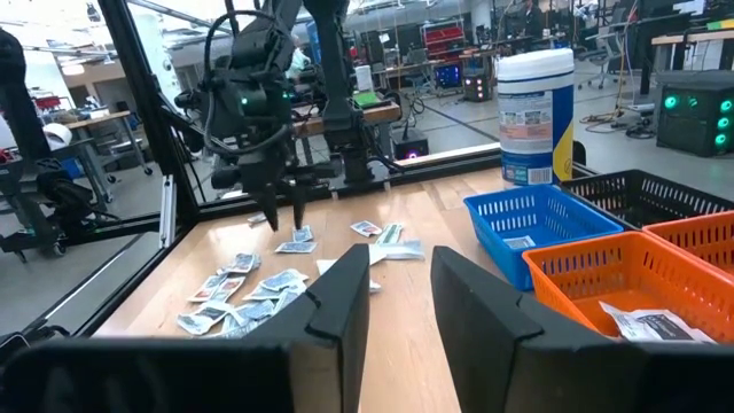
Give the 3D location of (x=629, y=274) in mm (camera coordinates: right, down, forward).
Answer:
(252, 64, 355)

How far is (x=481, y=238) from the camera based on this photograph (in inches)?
18.12

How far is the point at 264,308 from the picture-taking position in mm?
425

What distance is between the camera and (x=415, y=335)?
1.119ft

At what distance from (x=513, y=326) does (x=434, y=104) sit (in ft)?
14.79

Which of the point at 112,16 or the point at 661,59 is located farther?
the point at 661,59

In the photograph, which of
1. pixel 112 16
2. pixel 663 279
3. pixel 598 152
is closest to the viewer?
pixel 663 279

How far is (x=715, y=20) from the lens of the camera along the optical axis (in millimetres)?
2809

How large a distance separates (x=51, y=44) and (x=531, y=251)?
4.41 metres

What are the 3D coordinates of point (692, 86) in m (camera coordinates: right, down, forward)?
(2.237, -0.837, 2.538)

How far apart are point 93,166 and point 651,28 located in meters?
4.58

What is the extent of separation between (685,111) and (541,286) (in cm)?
319.8

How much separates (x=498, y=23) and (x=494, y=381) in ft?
15.23

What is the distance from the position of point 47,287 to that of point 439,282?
2.54 metres

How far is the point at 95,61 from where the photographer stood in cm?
353.8

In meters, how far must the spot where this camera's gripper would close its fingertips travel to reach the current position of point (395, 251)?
0.39

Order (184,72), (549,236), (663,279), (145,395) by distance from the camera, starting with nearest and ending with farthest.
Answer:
(145,395) < (663,279) < (549,236) < (184,72)

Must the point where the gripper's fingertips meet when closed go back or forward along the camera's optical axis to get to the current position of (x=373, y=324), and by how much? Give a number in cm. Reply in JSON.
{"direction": "forward", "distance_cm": 26.0}

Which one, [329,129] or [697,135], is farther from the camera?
[697,135]

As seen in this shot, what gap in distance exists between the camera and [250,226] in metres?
0.68

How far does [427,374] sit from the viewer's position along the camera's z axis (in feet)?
0.97

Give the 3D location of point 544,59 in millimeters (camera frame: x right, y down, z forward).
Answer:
(236, -199, 493)

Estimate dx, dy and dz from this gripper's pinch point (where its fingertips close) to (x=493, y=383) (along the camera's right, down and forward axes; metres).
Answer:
(0.012, 0.013, -0.043)

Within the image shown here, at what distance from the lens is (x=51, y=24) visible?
3.25 metres

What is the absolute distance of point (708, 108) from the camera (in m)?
2.45

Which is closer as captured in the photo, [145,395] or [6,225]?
[145,395]

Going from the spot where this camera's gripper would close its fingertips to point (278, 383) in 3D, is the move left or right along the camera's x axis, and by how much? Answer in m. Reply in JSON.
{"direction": "left", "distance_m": 0.019}
